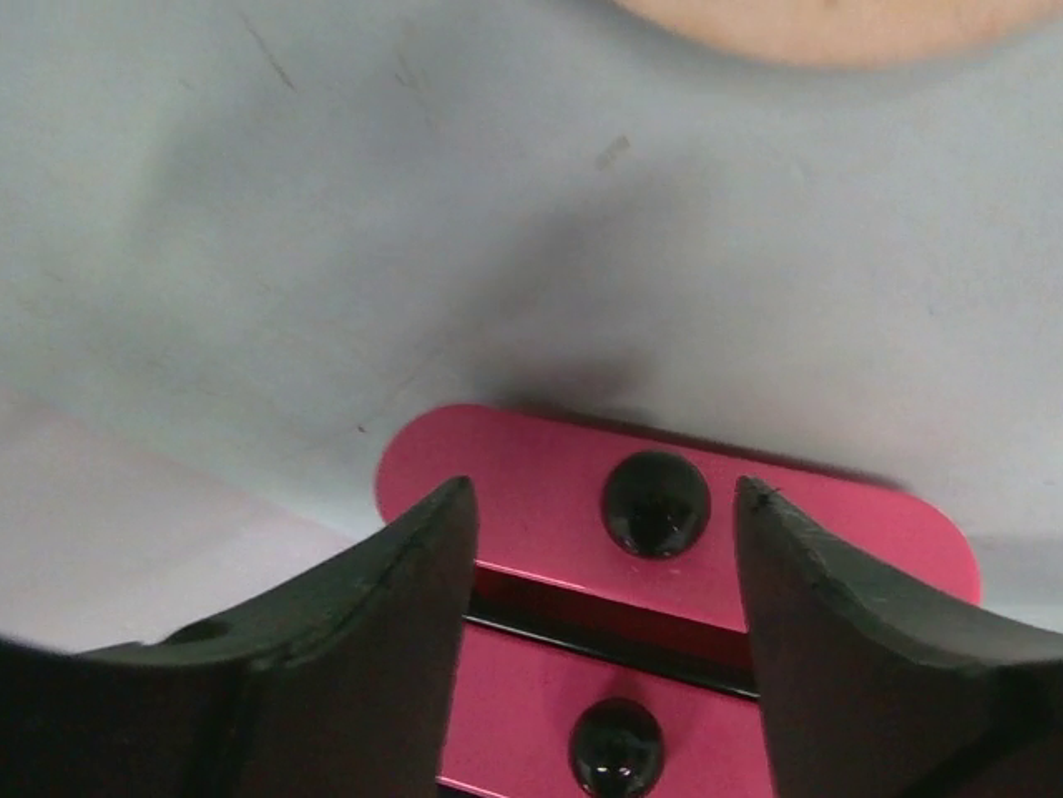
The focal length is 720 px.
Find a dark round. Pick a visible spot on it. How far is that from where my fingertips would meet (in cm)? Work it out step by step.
Where the fingertips would meet: pixel (604, 487), depth: about 14.9 cm
Dark round: pixel (615, 747), depth: about 21.4 cm
Forward = object depth - fingertip depth = 21.4 - 14.9 = 6.5 cm
Right of the fingertips: about 0.3 cm
Down from the fingertips: about 8.6 cm
Total distance = sqrt(forward^2 + right^2 + down^2) = sqrt(6.5^2 + 0.3^2 + 8.6^2) = 10.8 cm
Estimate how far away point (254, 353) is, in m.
0.267
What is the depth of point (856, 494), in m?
0.211
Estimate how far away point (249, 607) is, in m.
0.081
